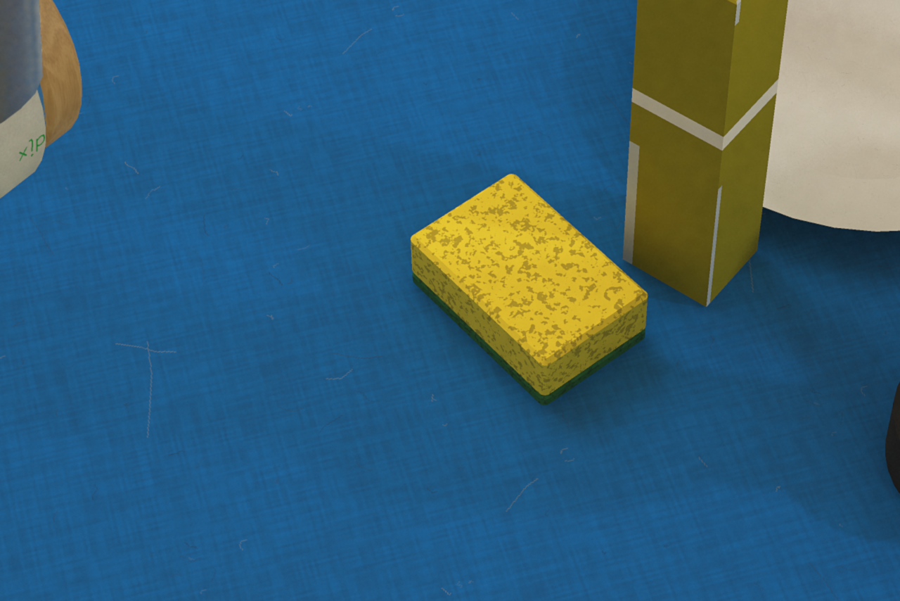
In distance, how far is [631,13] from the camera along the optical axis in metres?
1.160

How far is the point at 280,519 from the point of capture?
99.0 centimetres

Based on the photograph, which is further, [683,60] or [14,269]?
[14,269]

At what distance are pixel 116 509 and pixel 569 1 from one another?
1.115ft

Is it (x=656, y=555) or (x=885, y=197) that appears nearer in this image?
(x=656, y=555)

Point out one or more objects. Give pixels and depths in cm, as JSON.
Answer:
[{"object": "sponge", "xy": [529, 288], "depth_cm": 102.1}]

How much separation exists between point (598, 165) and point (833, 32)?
134 mm

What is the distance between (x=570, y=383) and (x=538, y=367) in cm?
2.5

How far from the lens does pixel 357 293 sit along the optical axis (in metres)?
1.060

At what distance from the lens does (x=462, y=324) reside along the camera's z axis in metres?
1.043

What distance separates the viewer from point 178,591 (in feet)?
3.183

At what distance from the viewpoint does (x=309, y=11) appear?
1.165 metres

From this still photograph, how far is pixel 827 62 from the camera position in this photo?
1.132 metres

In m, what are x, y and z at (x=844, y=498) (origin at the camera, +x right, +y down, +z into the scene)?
(0.157, 0.079, 0.991)

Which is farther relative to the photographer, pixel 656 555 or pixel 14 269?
pixel 14 269

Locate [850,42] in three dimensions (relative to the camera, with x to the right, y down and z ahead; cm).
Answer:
(18.4, -11.8, 114.0)

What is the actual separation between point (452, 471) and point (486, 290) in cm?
7.6

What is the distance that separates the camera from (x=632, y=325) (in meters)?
1.026
